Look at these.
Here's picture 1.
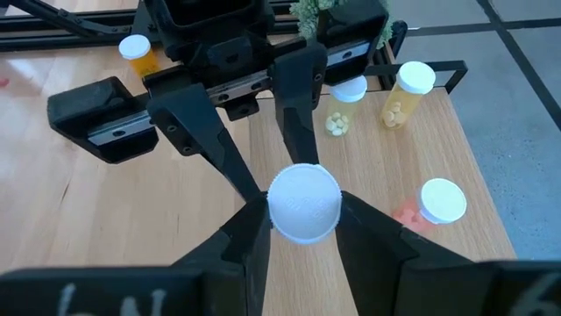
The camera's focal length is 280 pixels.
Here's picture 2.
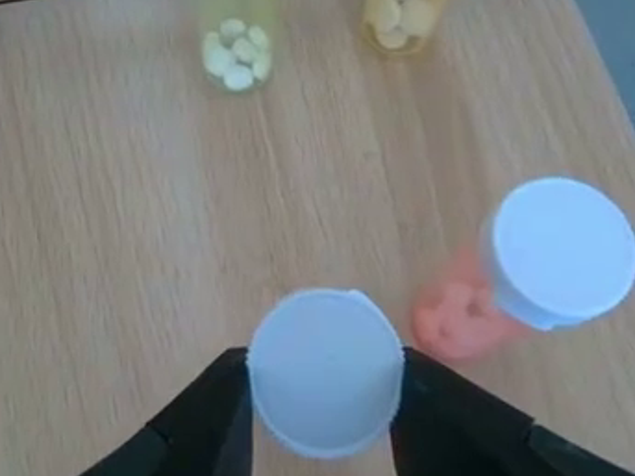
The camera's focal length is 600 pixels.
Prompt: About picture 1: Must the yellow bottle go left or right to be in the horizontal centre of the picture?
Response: Left

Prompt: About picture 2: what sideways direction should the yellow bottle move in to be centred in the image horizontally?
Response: Left

